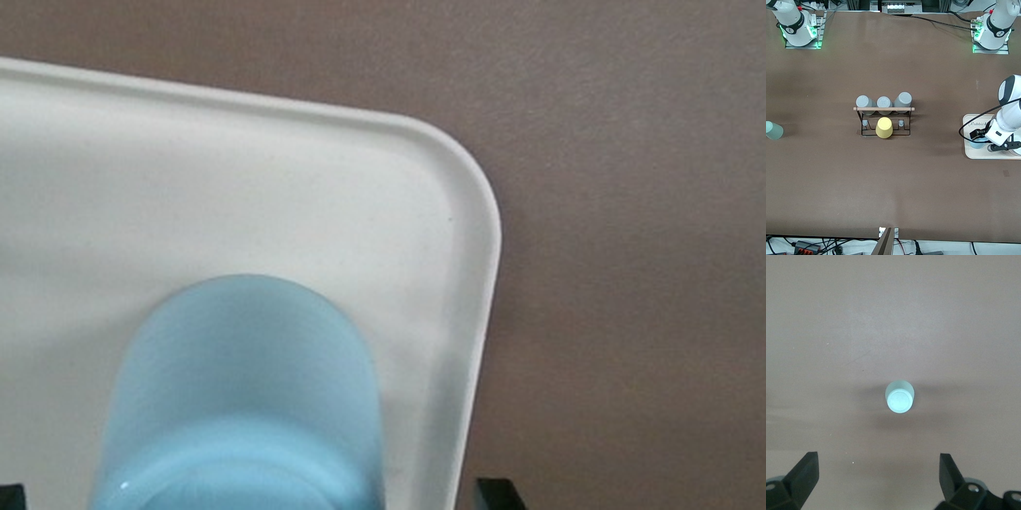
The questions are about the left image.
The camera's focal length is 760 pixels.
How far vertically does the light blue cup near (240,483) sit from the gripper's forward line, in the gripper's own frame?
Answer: Aligning the fingers with the light blue cup near (240,483), as seen in the wrist camera, takes a vertical move of 1.9cm up.
